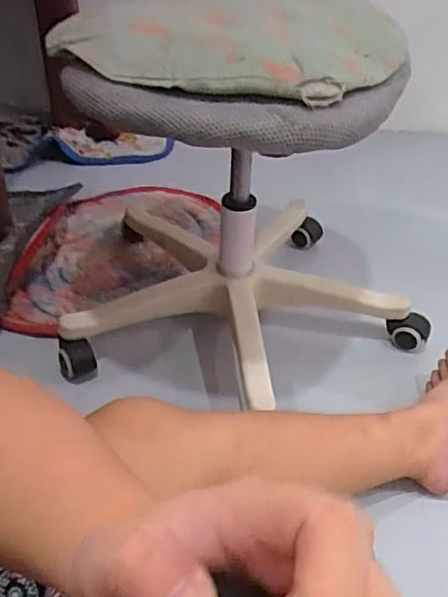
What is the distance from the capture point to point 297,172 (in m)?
1.24

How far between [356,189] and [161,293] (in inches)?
24.30

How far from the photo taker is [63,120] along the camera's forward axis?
4.557 ft

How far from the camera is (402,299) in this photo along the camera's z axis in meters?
0.84

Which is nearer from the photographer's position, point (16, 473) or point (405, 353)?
point (16, 473)

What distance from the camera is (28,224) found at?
1.07 meters

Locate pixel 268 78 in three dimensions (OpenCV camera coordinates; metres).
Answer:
(0.039, -0.192, 0.514)

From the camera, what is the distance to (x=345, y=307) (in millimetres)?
870

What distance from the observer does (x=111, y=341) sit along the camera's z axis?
881 millimetres

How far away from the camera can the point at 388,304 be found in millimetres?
850

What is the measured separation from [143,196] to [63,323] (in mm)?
462

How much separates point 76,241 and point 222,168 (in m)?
0.42

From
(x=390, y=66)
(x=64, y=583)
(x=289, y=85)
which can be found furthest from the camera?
(x=390, y=66)

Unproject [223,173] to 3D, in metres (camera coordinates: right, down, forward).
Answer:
(-0.001, -0.282, 1.323)

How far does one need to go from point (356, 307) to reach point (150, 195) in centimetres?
52.5

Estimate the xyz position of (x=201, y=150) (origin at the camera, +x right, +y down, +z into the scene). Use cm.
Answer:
(-4.8, -32.2, 128.2)

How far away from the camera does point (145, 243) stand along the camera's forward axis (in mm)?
1034

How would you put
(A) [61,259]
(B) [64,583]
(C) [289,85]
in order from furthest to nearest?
(A) [61,259] → (C) [289,85] → (B) [64,583]

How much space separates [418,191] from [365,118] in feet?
2.34

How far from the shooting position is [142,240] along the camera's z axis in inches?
41.60

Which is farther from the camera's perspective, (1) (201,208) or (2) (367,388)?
(1) (201,208)

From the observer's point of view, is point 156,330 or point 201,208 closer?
point 156,330

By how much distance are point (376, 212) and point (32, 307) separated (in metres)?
0.73
